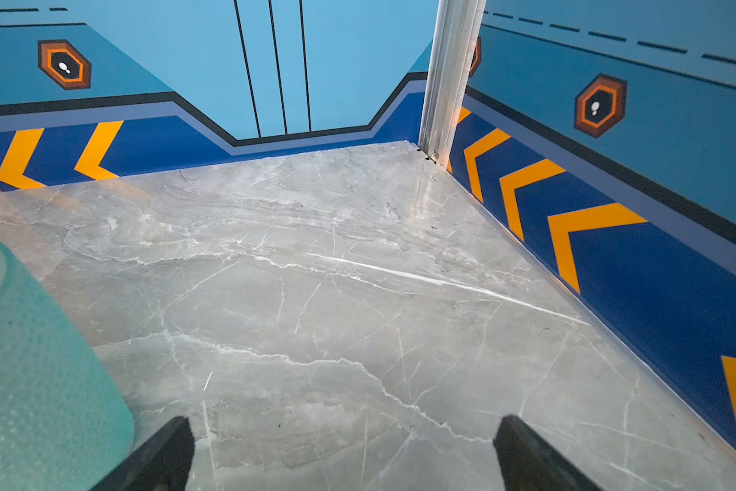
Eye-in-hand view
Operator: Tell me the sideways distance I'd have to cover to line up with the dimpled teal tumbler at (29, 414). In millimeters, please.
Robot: 113mm left.
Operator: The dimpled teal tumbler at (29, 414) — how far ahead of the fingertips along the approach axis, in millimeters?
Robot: 12mm.
